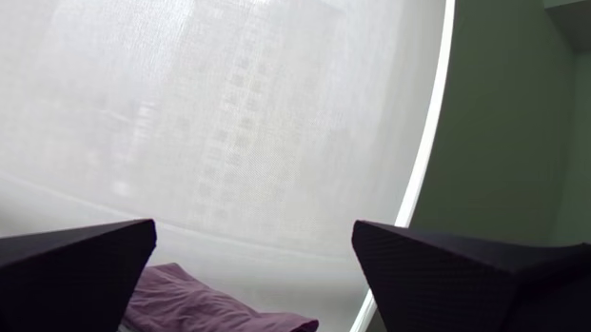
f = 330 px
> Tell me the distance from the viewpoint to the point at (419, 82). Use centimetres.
Approx. 75.8 centimetres.
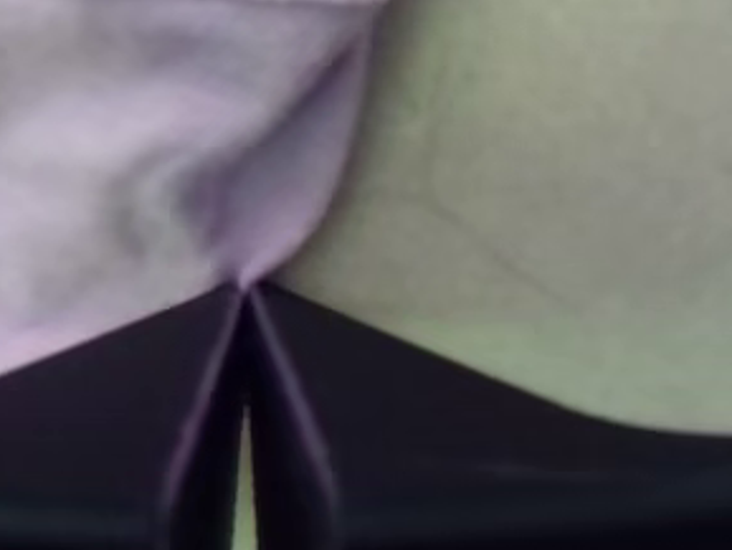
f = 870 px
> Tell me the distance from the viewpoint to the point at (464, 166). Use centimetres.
Approx. 10.1 centimetres.
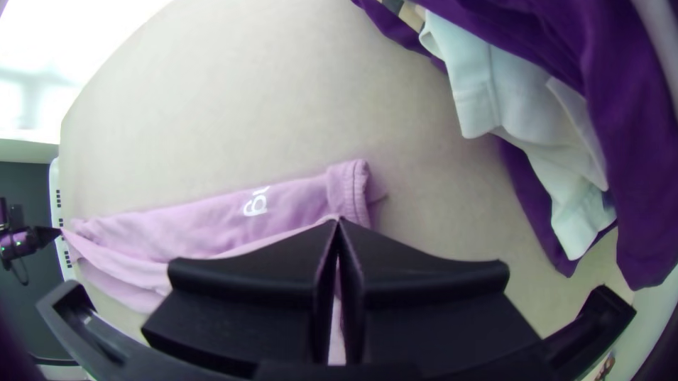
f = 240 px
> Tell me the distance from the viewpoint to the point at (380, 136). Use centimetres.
Approx. 14.9 centimetres.
